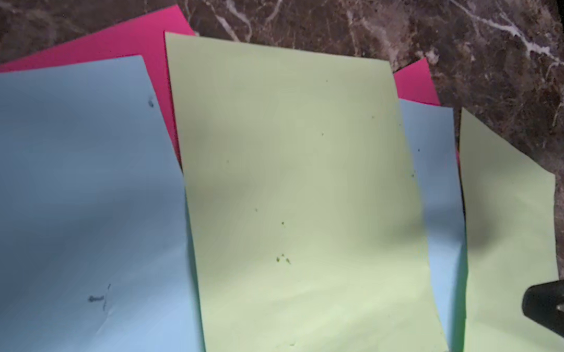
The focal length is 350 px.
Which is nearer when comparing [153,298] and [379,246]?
[153,298]

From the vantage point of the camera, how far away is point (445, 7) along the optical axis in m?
0.287

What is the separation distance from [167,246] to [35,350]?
2.04 inches

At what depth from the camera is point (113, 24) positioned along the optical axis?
14.9cm

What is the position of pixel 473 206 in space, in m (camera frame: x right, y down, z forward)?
(0.145, 0.021, 0.262)

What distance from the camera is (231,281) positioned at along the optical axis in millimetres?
156

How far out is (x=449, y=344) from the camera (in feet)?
0.734

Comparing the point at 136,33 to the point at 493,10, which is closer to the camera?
the point at 136,33

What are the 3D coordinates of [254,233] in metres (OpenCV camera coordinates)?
(-0.013, 0.025, 0.166)

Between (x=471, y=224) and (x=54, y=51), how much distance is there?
0.269 meters

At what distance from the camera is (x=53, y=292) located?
12.4cm

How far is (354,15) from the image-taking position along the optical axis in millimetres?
228

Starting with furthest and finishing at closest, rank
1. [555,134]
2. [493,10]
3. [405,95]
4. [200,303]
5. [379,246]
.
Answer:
[555,134], [493,10], [405,95], [379,246], [200,303]

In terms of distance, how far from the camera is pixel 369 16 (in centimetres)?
23.5

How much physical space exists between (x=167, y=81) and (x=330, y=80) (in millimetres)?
95

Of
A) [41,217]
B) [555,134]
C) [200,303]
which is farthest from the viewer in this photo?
[555,134]

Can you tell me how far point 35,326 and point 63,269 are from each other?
0.72 inches

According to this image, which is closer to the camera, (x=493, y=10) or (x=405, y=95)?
(x=405, y=95)

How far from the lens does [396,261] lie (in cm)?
21.1

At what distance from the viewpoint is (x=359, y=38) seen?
0.742 ft

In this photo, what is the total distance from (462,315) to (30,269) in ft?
0.800

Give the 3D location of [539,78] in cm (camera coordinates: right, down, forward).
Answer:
(26.9, -9.6, 36.1)

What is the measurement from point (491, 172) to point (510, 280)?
0.080 metres
